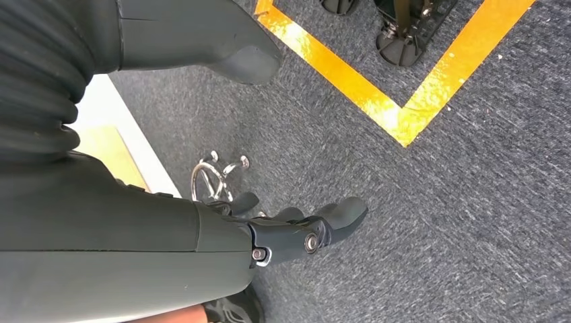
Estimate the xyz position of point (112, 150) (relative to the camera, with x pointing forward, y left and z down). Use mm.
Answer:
(1583, 942, -82)

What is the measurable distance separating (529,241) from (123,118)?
1860 millimetres

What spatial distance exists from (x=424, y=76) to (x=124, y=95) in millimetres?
1686

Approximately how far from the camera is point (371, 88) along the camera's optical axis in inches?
25.29

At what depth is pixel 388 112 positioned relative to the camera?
24.75 inches

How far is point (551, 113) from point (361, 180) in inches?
14.67

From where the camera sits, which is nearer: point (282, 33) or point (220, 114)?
point (282, 33)

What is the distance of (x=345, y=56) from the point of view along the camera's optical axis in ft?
2.184

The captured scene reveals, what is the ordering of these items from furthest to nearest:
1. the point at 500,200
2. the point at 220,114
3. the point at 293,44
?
the point at 220,114 → the point at 293,44 → the point at 500,200

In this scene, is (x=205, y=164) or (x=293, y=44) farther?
(x=205, y=164)

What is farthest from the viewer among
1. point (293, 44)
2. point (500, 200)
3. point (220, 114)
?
point (220, 114)

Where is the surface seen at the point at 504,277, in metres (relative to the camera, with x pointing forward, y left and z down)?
(0.552, -0.423, 0.216)

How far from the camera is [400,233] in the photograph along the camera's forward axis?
68.2 centimetres

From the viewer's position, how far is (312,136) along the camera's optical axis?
0.793 meters

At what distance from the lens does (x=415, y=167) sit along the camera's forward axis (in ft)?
2.026

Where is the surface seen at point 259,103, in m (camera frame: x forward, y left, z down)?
(0.904, 0.077, -0.194)

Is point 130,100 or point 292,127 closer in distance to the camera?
point 292,127

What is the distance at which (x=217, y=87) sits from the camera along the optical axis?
1044 millimetres

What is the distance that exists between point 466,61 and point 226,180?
0.864m

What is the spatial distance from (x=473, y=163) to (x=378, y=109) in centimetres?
21.5

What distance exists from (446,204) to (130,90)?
1633 millimetres

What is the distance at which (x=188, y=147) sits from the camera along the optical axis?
4.227ft

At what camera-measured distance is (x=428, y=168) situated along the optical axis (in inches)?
23.66
